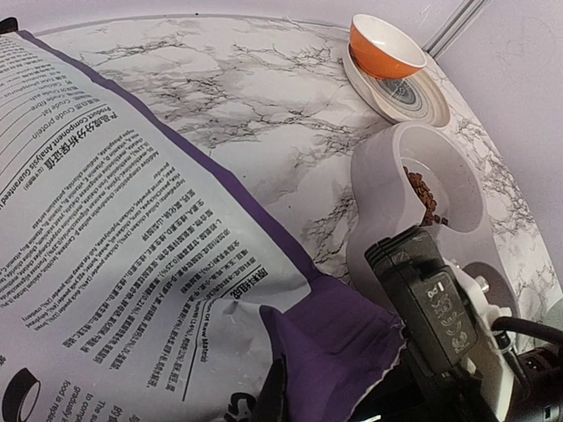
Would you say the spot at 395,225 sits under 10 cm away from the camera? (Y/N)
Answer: N
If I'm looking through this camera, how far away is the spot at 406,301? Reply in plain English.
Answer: 8.9 cm, roughly.
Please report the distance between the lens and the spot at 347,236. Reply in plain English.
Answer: It's about 25.6 cm away.
